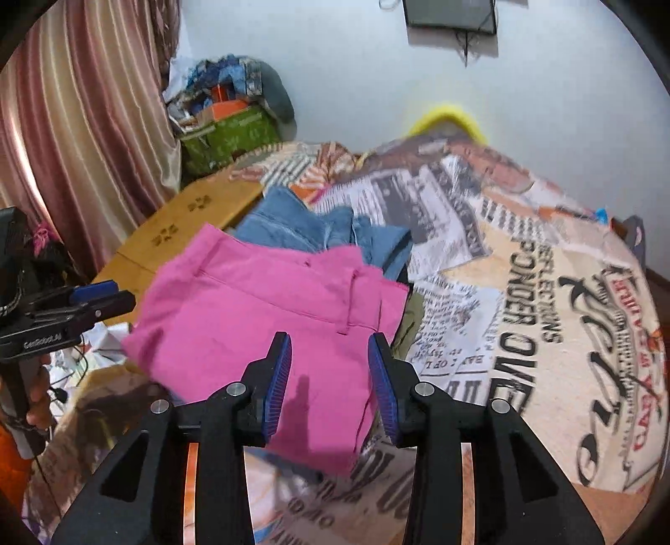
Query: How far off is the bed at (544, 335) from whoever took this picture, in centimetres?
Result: About 18.3 cm.
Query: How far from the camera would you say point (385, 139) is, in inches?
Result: Depth: 47.9 in.
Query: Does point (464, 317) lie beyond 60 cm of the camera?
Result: Nope.
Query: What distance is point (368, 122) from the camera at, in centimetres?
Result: Maybe 118.3 cm.
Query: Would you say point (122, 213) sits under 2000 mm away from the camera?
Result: Yep.
